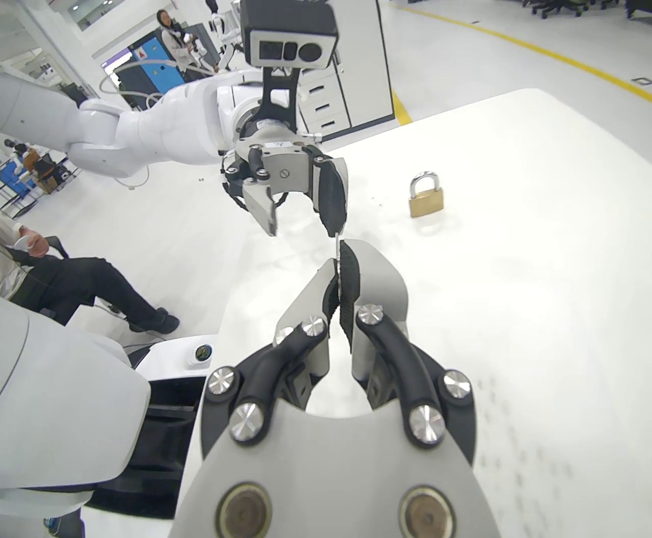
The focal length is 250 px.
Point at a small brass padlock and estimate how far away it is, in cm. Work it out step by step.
Location: (426, 202)
Endpoints: (410, 195), (442, 192)
Apparent size = sqrt((442 - 410)^2 + (195 - 192)^2) = 32 px
True size ≈ 4.1 cm
Depth = focal length * true size / apparent size = 250 * 4.1 / 32 = 32.0 cm
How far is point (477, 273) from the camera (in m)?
0.256
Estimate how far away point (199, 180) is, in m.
2.706
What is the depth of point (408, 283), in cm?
27.8
